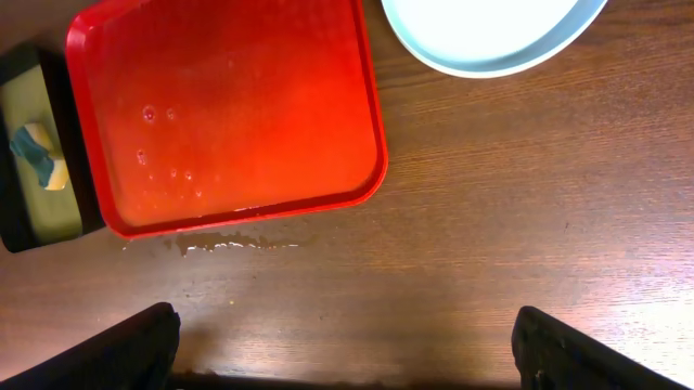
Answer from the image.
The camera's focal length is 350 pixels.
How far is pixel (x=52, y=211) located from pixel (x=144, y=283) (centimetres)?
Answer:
The distance is about 20.5 cm.
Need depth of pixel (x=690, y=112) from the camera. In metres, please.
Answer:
It's about 0.270 m away.
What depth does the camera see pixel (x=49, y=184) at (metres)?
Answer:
About 0.500 m.
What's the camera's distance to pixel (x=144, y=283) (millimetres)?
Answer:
491 mm.
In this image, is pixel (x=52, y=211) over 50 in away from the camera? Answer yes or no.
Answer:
no
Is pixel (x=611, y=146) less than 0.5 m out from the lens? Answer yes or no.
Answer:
yes
